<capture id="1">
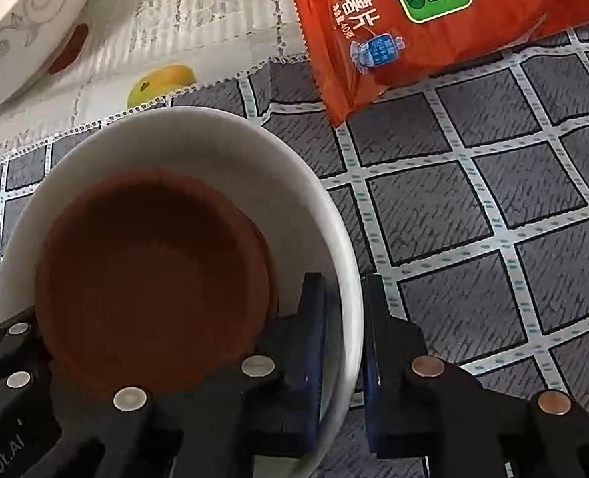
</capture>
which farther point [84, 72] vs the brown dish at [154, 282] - Point [84, 72].
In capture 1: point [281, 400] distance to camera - 77 mm.
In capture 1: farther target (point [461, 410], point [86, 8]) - Point [86, 8].
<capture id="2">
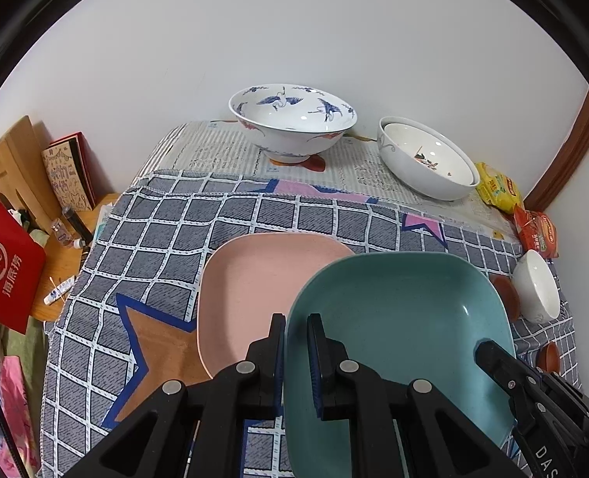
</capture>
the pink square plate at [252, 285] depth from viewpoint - 207 mm.
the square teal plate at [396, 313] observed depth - 132 mm.
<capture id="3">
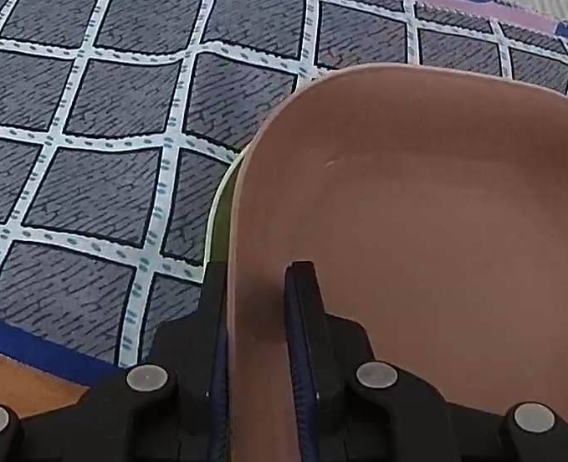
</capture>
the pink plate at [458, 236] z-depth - 162 mm.
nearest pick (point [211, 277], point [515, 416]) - Point [515, 416].
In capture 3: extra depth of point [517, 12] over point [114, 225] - 77 mm.
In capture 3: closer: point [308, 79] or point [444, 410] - Point [444, 410].
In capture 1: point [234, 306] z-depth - 116 mm.
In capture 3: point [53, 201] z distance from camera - 146 mm.
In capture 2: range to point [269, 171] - 323 mm.
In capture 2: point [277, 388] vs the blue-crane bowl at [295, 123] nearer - Point [277, 388].
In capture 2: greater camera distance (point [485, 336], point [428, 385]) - Point [485, 336].
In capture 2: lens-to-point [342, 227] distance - 256 mm.
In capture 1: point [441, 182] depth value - 142 mm.
